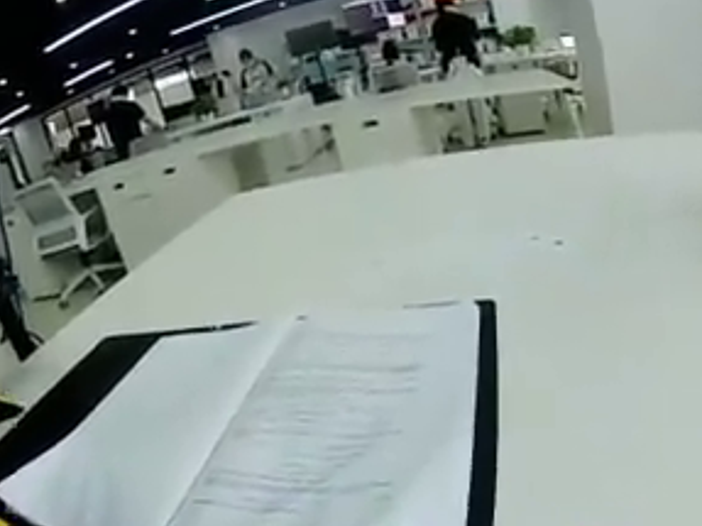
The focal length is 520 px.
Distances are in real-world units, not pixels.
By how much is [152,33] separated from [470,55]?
372.2cm

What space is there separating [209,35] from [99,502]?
6.310 m

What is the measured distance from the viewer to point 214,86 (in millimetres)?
5597

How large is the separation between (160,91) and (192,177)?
371.5 centimetres

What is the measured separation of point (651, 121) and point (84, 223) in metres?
3.411

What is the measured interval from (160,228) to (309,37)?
11.959ft

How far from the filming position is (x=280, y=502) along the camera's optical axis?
0.291 m

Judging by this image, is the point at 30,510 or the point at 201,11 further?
the point at 201,11

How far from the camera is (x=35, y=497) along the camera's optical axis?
33.6 centimetres

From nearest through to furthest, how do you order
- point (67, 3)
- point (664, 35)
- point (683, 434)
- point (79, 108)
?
1. point (683, 434)
2. point (664, 35)
3. point (67, 3)
4. point (79, 108)

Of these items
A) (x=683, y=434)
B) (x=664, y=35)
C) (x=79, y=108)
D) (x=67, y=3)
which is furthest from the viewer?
(x=79, y=108)

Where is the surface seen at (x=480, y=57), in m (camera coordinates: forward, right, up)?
(4.319, 1.207, 1.857)

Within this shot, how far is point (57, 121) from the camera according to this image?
520.7cm

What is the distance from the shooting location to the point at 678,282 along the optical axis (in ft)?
1.439

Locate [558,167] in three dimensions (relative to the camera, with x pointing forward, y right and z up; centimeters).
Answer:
(87.9, 38.1, 17.8)

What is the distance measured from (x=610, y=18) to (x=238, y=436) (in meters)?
2.789

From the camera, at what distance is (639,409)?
0.306 metres

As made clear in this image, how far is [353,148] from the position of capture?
2519 millimetres

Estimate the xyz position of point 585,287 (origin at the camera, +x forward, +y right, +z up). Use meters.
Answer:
(0.474, 0.233, -0.018)

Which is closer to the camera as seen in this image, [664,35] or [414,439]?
[414,439]

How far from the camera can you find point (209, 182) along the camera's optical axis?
2.773 metres

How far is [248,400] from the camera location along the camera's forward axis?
0.408m

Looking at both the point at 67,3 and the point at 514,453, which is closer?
the point at 514,453
